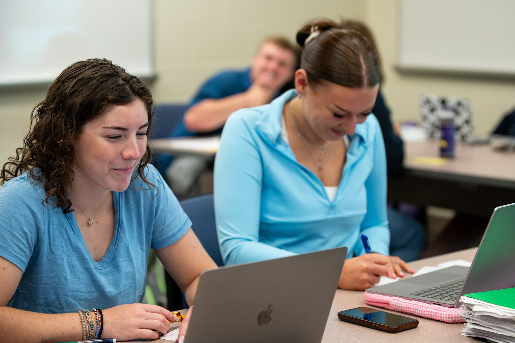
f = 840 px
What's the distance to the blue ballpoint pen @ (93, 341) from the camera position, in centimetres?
145 centimetres

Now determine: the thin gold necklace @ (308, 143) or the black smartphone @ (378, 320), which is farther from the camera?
The thin gold necklace

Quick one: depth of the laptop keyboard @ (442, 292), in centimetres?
164 centimetres

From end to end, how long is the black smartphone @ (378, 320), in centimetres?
15 centimetres

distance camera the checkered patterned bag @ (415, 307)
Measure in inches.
62 inches

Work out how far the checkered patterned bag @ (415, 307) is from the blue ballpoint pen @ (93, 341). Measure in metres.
0.60 metres

